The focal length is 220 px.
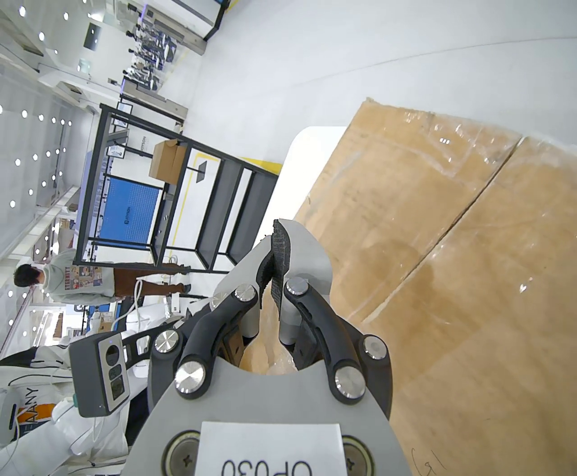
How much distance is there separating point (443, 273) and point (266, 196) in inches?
55.86

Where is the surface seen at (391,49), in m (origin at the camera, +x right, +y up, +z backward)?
(0.556, 0.870, -0.978)

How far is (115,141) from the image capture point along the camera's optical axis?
2218 mm

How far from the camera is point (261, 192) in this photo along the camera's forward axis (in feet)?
5.047

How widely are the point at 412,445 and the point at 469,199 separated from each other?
0.140 m

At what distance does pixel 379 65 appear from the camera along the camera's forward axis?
1020 millimetres

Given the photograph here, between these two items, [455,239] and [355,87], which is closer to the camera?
[455,239]

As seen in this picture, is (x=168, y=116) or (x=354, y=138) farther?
(x=168, y=116)

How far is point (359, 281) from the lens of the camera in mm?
151

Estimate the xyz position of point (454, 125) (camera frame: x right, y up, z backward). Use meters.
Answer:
(0.102, 0.059, -0.115)

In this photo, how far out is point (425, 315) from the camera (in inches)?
4.49

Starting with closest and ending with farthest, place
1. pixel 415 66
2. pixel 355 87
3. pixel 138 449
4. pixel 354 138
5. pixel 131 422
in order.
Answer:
pixel 138 449, pixel 354 138, pixel 131 422, pixel 415 66, pixel 355 87

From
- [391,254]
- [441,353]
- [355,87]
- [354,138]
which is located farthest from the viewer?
[355,87]

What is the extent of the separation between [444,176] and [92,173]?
1233mm

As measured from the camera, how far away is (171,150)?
1.112 m

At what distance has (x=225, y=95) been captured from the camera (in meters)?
2.496

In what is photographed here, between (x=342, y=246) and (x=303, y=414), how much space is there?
0.132 meters

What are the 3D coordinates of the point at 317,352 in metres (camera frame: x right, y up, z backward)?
(0.013, -0.040, -0.069)

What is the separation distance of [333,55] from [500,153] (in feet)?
5.224

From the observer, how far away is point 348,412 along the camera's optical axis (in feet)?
0.166

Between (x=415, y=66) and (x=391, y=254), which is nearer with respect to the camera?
(x=391, y=254)

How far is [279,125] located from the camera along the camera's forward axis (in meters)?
1.608

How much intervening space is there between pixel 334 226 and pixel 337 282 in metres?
0.045
